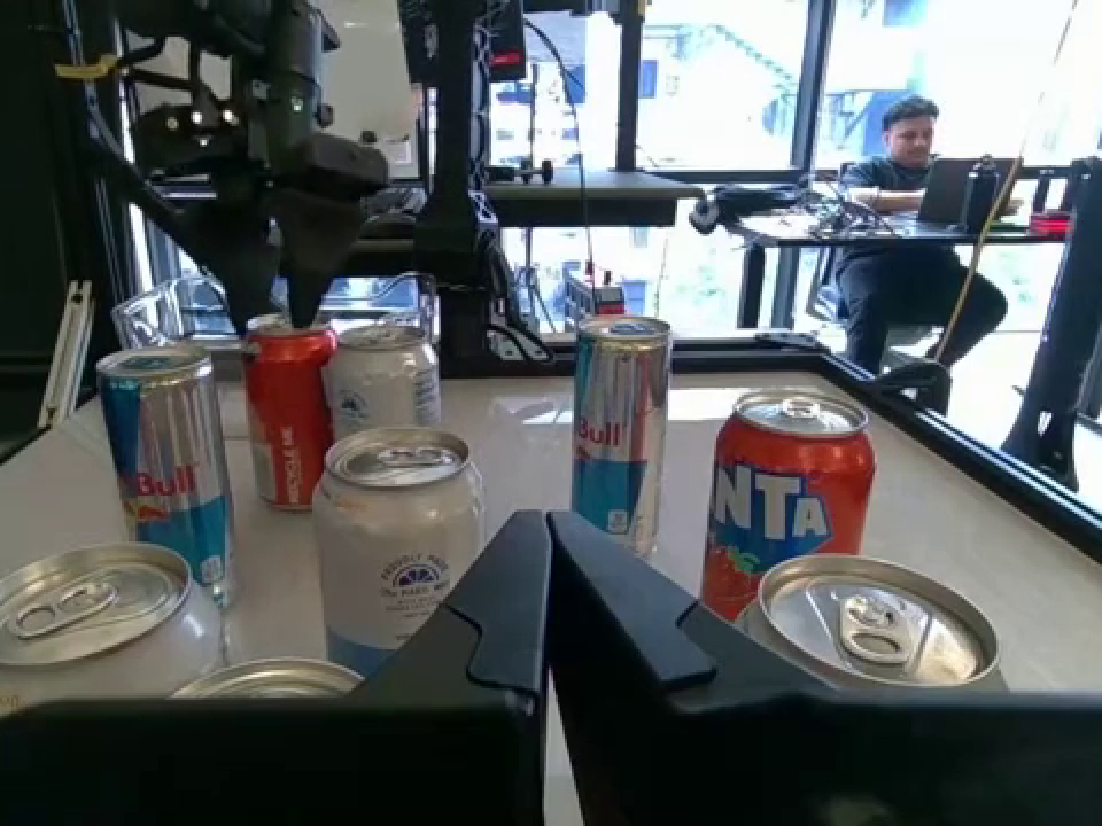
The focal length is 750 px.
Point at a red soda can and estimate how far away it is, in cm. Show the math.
Location: (288, 354)
Edges: (282, 508), (291, 324)
Apparent span = sqrt((291 - 282)^2 + (508 - 324)^2) = 184 px
Actual span: about 12.1 cm
Distance from the camera = focal length * actual span / apparent span = 750 * 12.1 / 184 = 49.3 cm
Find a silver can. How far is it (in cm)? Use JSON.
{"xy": [92, 627], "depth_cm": 18.5}
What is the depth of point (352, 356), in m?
0.418
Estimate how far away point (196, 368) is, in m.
0.341
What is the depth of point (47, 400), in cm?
66.4
